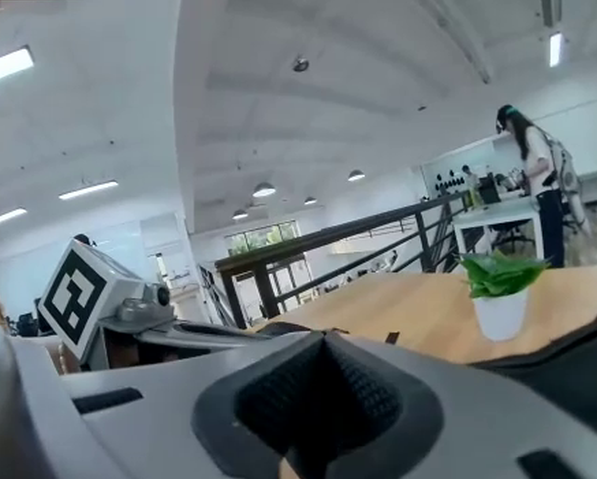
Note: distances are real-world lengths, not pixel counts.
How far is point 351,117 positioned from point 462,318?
5540mm

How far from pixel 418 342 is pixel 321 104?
15.757 feet

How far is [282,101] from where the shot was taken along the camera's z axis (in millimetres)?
3644

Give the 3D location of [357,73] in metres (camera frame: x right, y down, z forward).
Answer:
(1.020, -3.101, 3.084)

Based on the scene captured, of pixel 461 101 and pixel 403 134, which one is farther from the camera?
pixel 403 134

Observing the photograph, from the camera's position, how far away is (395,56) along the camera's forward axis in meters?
2.63

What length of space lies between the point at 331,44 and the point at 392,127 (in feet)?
13.74

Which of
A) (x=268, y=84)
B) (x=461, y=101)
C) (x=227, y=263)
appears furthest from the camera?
(x=461, y=101)

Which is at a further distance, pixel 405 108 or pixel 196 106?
pixel 405 108

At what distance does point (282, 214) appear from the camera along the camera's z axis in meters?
7.17

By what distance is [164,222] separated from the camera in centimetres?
482.0

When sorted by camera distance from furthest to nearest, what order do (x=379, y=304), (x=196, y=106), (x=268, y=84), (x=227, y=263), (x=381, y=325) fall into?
(x=268, y=84), (x=196, y=106), (x=227, y=263), (x=379, y=304), (x=381, y=325)

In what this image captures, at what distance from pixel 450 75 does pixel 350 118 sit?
8.616 ft

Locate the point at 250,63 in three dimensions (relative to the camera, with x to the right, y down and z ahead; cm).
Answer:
(-79.8, -265.3, 254.8)

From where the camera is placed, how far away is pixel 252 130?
14.379ft

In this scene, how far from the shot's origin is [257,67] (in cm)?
266.4

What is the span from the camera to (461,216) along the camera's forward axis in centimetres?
178.3

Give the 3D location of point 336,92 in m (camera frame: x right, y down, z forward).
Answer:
(0.723, -3.024, 3.625)

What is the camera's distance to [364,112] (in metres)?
4.55

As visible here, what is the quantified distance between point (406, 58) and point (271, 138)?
3.53 m

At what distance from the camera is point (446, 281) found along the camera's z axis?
22.26 inches

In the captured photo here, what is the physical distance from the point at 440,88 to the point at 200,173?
21.615 ft

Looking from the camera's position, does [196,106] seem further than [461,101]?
No
